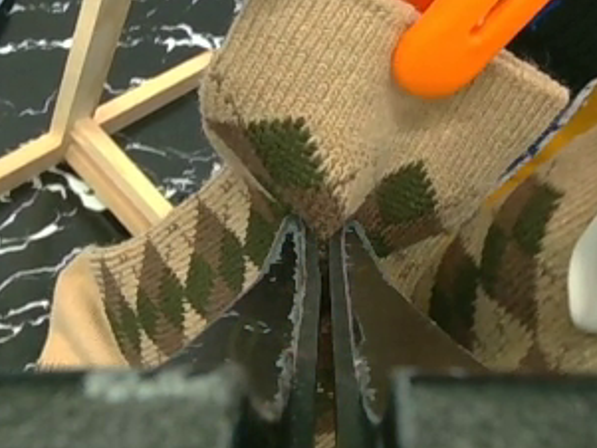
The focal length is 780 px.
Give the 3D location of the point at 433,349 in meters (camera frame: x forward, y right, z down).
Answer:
(0.086, 0.015, 0.014)

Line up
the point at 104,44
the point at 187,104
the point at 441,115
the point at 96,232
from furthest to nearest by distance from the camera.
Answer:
the point at 187,104, the point at 96,232, the point at 104,44, the point at 441,115

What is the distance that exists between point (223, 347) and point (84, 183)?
0.46 meters

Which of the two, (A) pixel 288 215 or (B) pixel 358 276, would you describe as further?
(A) pixel 288 215

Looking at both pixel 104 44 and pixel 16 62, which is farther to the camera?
pixel 16 62

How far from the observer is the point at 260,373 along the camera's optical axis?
0.08m

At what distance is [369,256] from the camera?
0.12 meters

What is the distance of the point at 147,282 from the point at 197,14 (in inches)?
19.30

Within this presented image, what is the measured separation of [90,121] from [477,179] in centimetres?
39.4

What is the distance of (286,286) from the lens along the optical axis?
0.11 metres

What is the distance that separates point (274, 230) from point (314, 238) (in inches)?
0.68

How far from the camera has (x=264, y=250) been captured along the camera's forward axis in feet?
0.50

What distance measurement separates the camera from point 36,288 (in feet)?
1.56

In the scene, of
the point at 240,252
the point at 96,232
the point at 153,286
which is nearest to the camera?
the point at 240,252

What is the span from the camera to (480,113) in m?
0.14

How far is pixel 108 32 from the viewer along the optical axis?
421 millimetres

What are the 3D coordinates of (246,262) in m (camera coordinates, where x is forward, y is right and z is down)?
(0.157, -0.010, 0.007)

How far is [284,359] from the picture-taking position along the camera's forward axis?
0.09 m

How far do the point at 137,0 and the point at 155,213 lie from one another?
0.22 m

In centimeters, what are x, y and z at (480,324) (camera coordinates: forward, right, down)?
(15.9, 3.7, 2.0)

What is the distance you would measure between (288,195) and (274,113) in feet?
0.05

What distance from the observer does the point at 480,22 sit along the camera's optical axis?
0.379 ft

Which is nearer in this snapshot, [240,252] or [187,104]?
[240,252]
